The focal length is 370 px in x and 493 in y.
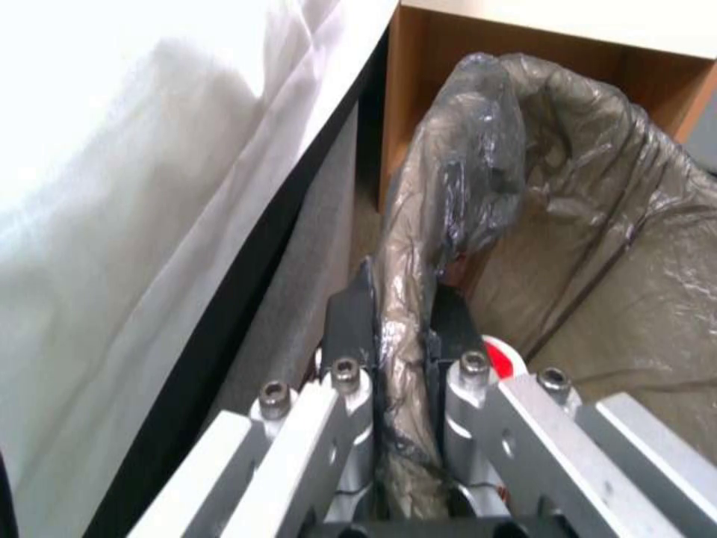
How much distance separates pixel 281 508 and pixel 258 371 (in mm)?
232

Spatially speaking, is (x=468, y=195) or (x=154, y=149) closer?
(x=154, y=149)

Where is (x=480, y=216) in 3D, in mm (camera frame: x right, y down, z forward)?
(46, -15, 135)

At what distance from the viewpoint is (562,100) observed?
0.159m

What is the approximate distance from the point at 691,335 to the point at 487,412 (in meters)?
0.184

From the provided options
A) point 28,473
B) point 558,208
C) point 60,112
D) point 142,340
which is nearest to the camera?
point 60,112

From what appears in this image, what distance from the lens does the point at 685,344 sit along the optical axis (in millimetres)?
198

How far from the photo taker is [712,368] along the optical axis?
0.624 feet

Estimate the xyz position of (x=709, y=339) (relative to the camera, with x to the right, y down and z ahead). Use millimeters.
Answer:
(187, 28, 190)

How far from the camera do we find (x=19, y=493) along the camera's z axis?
0.090 m

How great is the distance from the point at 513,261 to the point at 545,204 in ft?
0.115

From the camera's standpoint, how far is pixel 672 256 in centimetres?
19.1

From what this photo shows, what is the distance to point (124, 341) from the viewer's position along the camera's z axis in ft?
0.370

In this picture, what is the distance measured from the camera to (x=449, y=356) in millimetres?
106

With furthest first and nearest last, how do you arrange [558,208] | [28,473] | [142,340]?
1. [558,208]
2. [142,340]
3. [28,473]

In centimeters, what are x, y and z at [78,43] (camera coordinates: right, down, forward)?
(-5.3, -3.3, 6.9)

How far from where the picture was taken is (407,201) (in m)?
0.115

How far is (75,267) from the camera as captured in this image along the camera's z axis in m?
0.083

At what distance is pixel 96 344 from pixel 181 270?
0.035m

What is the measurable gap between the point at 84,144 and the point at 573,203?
0.214 meters

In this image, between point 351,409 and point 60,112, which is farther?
point 351,409

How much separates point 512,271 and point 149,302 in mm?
200

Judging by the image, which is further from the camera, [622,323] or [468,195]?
[622,323]
